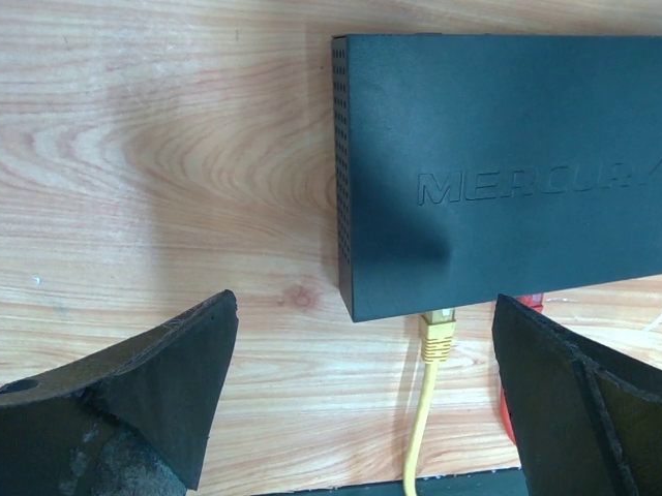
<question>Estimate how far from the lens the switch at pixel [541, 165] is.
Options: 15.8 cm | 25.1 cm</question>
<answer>15.8 cm</answer>
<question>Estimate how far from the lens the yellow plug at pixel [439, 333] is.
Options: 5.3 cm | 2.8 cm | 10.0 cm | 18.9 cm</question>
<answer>18.9 cm</answer>
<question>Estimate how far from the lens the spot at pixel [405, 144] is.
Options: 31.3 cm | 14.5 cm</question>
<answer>14.5 cm</answer>
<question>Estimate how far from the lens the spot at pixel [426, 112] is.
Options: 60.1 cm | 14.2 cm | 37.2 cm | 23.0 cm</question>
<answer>14.2 cm</answer>
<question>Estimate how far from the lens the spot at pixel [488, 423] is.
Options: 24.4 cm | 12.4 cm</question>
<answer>24.4 cm</answer>
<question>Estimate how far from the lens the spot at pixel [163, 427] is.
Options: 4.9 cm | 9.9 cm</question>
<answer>9.9 cm</answer>
